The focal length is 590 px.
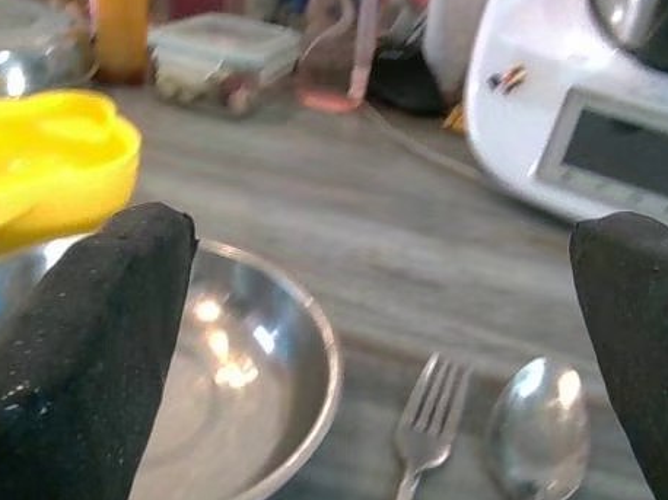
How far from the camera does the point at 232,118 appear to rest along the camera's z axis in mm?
526

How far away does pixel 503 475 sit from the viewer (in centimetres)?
23.9

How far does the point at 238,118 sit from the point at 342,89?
13.1 centimetres

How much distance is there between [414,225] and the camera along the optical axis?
41.7cm

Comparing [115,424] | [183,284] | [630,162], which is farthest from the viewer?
[630,162]

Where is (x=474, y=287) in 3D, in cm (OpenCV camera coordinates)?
(8.5, 2.3, 36.1)

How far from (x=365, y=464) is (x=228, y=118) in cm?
36.8

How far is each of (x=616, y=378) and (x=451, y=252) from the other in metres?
0.307

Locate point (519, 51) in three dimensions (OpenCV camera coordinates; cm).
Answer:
(15.2, -16.3, 47.5)

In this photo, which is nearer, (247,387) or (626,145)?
(247,387)

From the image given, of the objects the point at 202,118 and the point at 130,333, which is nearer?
the point at 130,333

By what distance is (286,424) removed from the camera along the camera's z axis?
0.725 ft

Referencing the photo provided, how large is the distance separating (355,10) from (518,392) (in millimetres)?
438

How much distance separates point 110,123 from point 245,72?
18.8 cm

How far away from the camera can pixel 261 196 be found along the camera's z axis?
41.0 centimetres

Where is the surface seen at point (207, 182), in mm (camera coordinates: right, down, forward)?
(-88, -47, 412)

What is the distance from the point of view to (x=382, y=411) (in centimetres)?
25.9

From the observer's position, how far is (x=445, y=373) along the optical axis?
0.286 m

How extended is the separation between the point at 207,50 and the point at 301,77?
0.130 m

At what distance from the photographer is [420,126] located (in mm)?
601

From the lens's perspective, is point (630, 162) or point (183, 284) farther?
point (630, 162)

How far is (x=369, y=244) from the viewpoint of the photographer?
0.381 metres

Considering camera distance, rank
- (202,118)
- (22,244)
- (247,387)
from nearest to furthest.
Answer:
(247,387) → (22,244) → (202,118)
